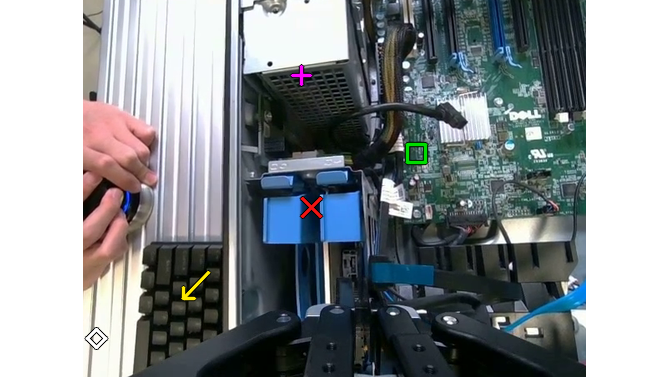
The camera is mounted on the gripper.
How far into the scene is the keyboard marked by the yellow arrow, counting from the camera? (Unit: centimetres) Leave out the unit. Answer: 31.6
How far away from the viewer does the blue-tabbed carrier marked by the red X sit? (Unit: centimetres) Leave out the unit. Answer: 19.3
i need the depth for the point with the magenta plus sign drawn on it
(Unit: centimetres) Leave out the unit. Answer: 19.3
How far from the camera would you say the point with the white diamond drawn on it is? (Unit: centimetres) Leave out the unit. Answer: 36.2
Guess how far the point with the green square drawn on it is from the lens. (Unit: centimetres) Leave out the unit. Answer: 30.8
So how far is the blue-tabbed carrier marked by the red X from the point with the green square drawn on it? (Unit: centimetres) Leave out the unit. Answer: 15.3
